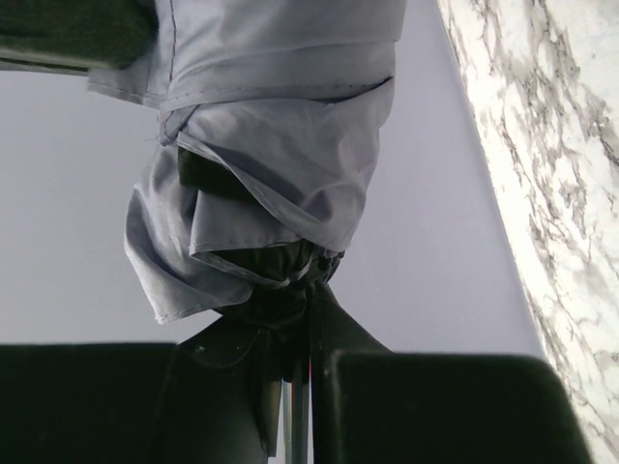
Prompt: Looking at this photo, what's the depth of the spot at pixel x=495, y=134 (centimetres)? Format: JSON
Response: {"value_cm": 56.5}

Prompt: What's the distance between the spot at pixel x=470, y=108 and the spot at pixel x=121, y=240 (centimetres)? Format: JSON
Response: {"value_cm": 61.9}

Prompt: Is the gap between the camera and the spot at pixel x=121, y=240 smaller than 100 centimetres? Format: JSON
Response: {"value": true}

